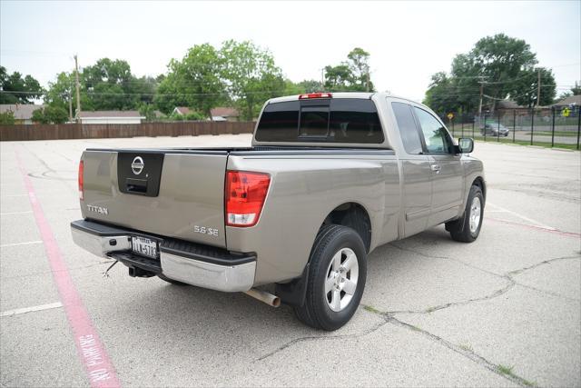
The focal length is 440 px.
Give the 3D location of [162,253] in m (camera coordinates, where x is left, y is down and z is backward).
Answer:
(0.85, 0.39, -2.89)

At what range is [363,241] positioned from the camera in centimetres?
392

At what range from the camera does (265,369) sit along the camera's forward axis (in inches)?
113

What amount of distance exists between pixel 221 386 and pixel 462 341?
5.94ft

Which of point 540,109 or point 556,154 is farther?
point 540,109

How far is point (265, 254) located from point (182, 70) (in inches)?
3102

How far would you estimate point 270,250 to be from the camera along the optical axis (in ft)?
9.15

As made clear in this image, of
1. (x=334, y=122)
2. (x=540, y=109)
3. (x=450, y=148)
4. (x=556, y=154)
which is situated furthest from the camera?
(x=540, y=109)

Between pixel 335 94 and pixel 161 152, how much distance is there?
2.08m

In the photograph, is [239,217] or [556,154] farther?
[556,154]

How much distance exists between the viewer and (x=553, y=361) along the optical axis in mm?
3061

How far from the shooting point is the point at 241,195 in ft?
8.71

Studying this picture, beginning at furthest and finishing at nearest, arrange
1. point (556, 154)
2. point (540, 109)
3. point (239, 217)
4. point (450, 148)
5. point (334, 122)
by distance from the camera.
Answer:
point (540, 109)
point (556, 154)
point (450, 148)
point (334, 122)
point (239, 217)

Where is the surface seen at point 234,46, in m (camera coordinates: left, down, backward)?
(9.38, -24.70, -73.50)

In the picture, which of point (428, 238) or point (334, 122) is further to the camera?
point (428, 238)

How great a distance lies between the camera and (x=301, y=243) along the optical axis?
300 cm

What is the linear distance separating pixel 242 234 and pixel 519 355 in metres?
2.15

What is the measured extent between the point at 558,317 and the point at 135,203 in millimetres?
3611

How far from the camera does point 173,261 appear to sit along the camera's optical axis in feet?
9.23

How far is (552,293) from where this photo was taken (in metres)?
4.27

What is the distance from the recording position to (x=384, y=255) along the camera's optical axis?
215 inches

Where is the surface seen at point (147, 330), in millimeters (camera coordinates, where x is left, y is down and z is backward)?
(1126, 1072, -3445)

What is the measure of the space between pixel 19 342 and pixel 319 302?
7.40 feet
